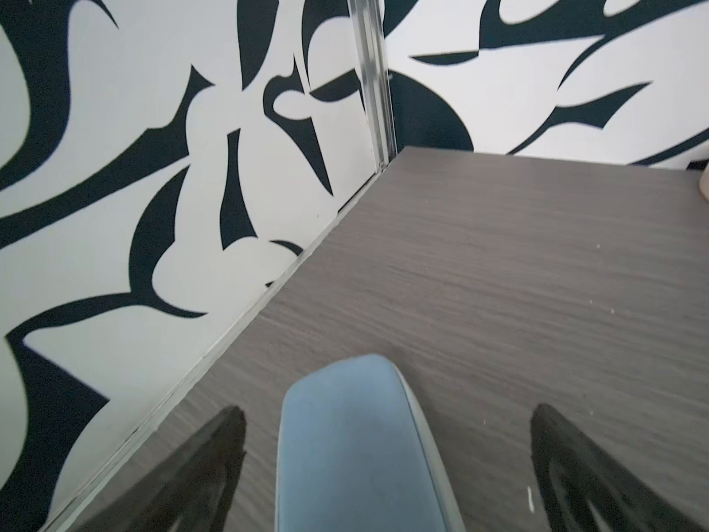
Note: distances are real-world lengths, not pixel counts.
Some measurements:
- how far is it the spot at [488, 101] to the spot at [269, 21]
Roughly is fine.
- Just about 30 cm.
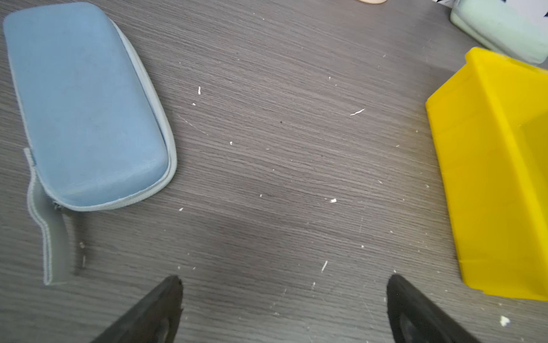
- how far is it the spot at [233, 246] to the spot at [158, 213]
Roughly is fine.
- Just about 7 cm.
